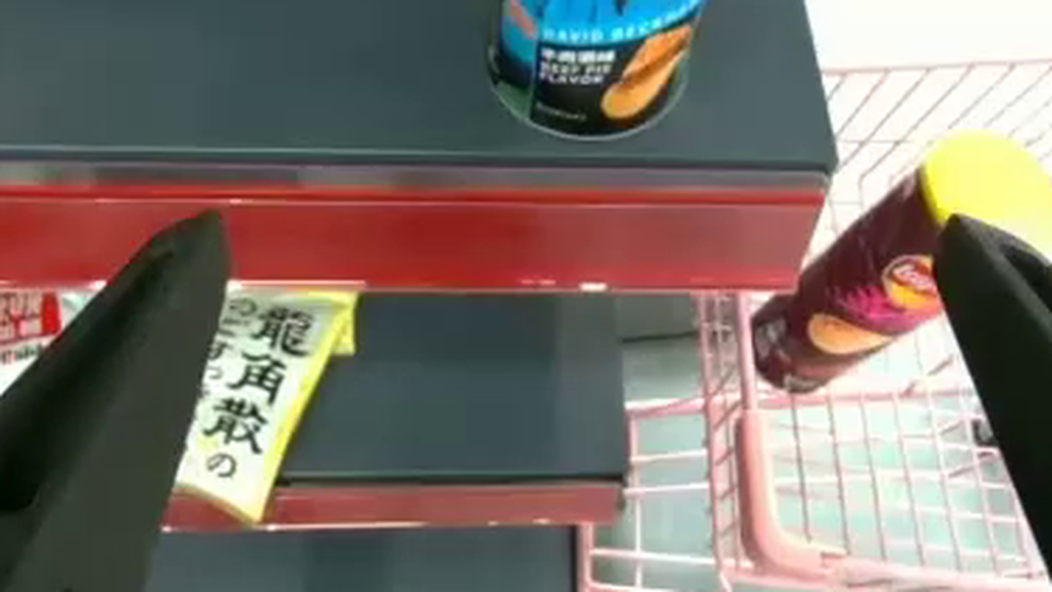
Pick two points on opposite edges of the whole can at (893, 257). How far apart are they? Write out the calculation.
Actual size: about 6.0 cm
Edges: (867, 214), (929, 317)
Size in pixels = sqrt((929 - 867)^2 + (317 - 214)^2) = 120 px
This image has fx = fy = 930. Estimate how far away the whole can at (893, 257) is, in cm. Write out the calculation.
Depth = focal length * actual size / size in pixels = 930 * 6.0 / 120 = 46.5 cm
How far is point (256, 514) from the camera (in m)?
0.613
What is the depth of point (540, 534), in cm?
99.0
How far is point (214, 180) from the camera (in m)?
0.274
